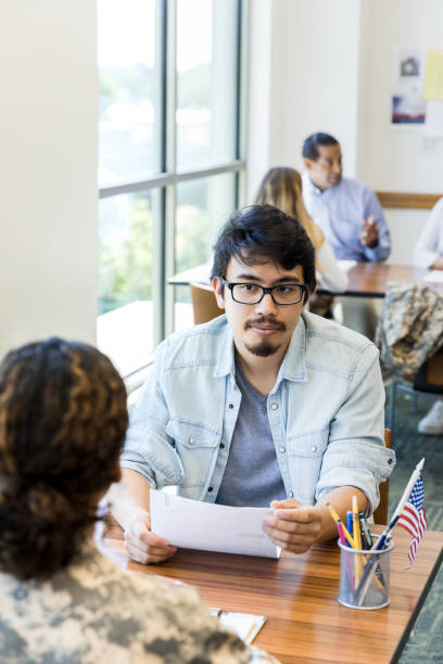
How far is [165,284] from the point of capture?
4.82 m

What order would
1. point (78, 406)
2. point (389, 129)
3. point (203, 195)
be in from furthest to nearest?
point (389, 129), point (203, 195), point (78, 406)

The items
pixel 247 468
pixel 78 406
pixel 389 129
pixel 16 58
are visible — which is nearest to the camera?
pixel 78 406

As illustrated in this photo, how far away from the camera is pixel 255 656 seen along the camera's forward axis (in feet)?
3.59

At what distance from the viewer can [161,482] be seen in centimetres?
186

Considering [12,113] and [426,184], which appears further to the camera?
[426,184]

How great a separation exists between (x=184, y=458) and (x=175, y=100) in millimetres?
3189

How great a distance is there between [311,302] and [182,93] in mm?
1309

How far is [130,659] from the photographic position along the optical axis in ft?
2.89

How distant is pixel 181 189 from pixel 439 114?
7.14ft

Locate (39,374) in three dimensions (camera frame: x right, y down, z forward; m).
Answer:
(-0.17, 0.04, 0.88)

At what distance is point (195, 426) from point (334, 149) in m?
3.30

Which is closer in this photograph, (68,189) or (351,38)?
(68,189)

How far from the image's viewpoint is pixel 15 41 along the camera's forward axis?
2.75 metres

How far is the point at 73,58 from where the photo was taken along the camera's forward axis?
3072 mm

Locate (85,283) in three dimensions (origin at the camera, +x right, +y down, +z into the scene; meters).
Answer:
(-0.46, -0.16, 3.27)

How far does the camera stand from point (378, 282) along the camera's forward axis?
14.1ft

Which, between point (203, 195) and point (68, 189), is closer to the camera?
point (68, 189)

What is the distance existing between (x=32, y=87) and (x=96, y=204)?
1.85 feet

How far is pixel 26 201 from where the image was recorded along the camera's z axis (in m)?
2.89

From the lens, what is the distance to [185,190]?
5078 mm

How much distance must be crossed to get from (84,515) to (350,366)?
1.02m

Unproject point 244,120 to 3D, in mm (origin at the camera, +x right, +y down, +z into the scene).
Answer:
(142, -1281, 5836)
